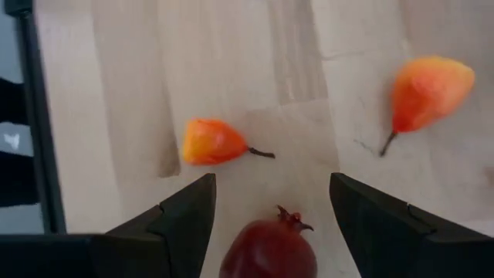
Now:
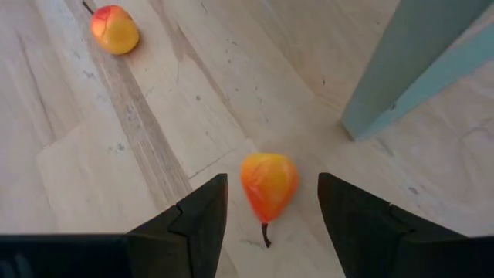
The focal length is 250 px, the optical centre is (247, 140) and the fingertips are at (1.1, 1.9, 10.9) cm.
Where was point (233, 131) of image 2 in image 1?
[394, 28]
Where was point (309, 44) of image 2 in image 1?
out of view
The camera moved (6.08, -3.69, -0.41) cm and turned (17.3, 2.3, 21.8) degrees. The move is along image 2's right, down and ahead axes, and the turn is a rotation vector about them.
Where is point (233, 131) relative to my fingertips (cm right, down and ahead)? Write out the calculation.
Match in image 1: (394, 28)
Lens distortion: small
With the camera's turn undone = (394, 28) rotated by (-17.3, -2.3, -21.8) degrees = (334, 72)
Disparity in x = 334 - 233 = 101 px
Pixels from centre = 334 - 247 = 87 px
Depth = (focal length · move right - pixels from centre · move ahead) / disparity = (250 · 6.08 - 87 · (-0.41)) / 101 = (1520 - (-35.67)) / 101 = 1555.67 / 101 = 15.4 cm
Right of the camera = (x - centre x) · depth / focal length = (233 - 247) · 15.4 / 250 = -0.9 cm
Down from the camera = (y - centre y) · depth / focal length = (131 - 140) · 15.4 / 250 = -0.6 cm
From the fingertips = (right, down, depth) - fingertips = (-0.9, -0.6, 15.4) - (1.1, 1.9, 10.9) = (-2.0, -2.5, 4.5) cm
Would closing now pinch that exact spot? no
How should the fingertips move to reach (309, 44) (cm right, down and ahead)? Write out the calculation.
Match in image 1: out of view, so can't triangulate
Estimated depth ≈ 15.7 cm
Right of the camera = (x - centre x) · depth / focal length = (309 - 247) · 15.7 / 250 = 3.9 cm
Down from the camera = (y - centre y) · depth / focal length = (44 - 140) · 15.7 / 250 = -6.0 cm
From the fingertips = (right, down, depth) - fingertips = (3.9, -6.0, 15.7) - (1.1, 1.9, 10.9) = (2.8, -7.9, 4.8) cm
Would closing now pinch that exact spot? no
